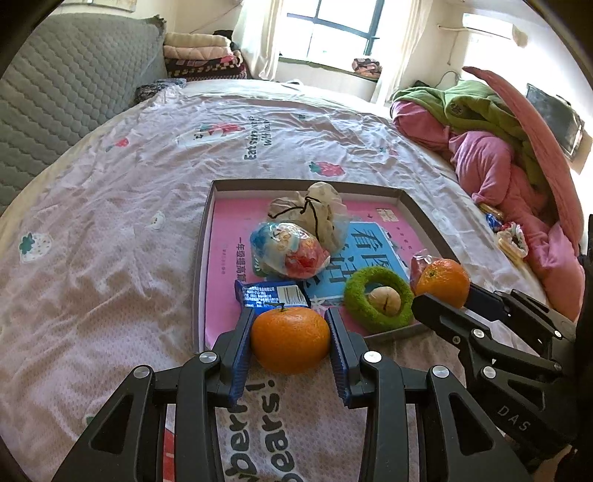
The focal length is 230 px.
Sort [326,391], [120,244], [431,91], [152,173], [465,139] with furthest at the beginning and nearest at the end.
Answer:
[431,91], [465,139], [152,173], [120,244], [326,391]

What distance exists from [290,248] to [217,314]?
86mm

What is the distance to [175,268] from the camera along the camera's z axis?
0.698 ft

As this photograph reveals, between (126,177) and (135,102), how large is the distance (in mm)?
927

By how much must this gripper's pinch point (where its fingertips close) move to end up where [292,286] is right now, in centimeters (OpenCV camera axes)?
(0.0, -0.8, 6.3)

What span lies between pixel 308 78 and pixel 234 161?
2588 mm

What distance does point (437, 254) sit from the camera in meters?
0.276

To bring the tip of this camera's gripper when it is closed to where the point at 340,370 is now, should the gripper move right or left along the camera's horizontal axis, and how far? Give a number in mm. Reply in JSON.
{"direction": "right", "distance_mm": 19}

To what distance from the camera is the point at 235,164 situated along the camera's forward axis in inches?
14.46

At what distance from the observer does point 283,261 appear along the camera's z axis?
0.649 ft

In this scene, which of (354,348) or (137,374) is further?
(354,348)

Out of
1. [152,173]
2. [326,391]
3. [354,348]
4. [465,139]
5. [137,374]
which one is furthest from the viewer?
[465,139]

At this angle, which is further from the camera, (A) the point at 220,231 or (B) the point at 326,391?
(A) the point at 220,231

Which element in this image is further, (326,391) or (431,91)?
(431,91)

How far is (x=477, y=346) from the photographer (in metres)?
0.078

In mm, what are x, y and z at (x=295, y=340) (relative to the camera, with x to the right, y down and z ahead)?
(1, 36, 92)

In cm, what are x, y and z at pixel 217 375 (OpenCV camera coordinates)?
(-2.8, 4.4, 7.2)

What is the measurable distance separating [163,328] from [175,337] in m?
0.015

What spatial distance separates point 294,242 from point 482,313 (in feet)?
0.550

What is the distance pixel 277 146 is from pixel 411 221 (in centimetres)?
29.9

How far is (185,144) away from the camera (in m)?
0.385

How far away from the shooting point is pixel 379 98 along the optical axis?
2.210 m

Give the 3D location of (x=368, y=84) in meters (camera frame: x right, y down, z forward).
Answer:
(0.964, -2.164, 2.209)

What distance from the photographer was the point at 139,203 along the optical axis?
0.257 m

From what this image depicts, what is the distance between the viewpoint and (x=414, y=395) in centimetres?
6.2

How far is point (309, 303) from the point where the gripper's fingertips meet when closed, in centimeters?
6.0

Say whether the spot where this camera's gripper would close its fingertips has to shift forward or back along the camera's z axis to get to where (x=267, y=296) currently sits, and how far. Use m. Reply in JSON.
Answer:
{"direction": "forward", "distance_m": 0.052}
